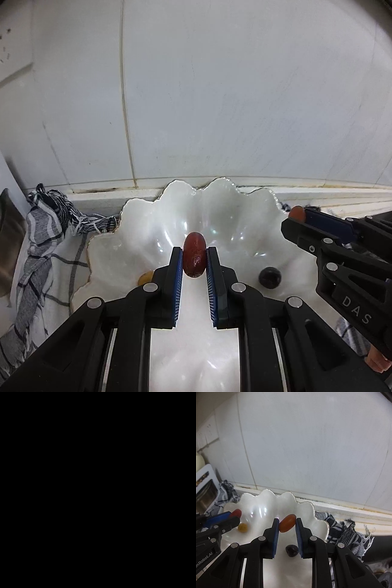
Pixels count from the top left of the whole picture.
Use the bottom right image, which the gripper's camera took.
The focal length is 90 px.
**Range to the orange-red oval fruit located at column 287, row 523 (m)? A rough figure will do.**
I'd say 0.11 metres.

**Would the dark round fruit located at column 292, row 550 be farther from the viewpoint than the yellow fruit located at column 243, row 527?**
No

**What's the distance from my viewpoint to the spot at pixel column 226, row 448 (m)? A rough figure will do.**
Maybe 0.21 metres.

